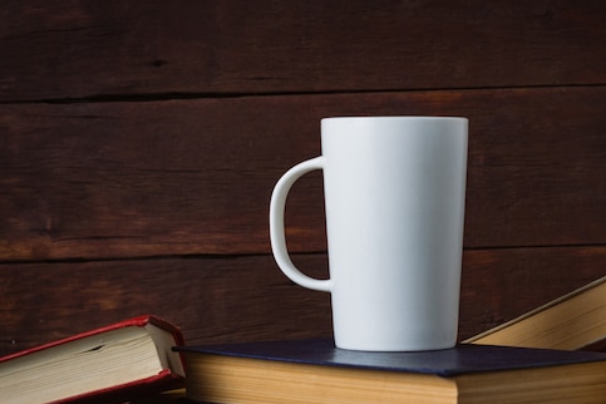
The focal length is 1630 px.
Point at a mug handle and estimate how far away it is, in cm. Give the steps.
Location: (280, 230)
Endpoints: (289, 170), (295, 282)
Size in the image = √((295 − 289)² + (282 − 170)²) = 112 px
Physical size ≈ 6.4 cm
Distance from the camera = focal length × physical size ÷ size in the image = 1630 × 6.4 ÷ 112 = 93.1 cm
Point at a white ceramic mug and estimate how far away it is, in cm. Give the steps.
Location: (388, 230)
Endpoints: (385, 117), (390, 350)
Size in the image = √((390 − 385)² + (350 − 117)²) = 233 px
Physical size ≈ 12.6 cm
Distance from the camera = focal length × physical size ÷ size in the image = 1630 × 12.6 ÷ 233 = 88.1 cm
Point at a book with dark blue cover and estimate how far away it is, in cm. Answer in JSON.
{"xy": [410, 384], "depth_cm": 78.9}
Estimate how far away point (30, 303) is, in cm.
110.9
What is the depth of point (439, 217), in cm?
88.0
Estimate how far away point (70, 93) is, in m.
1.102
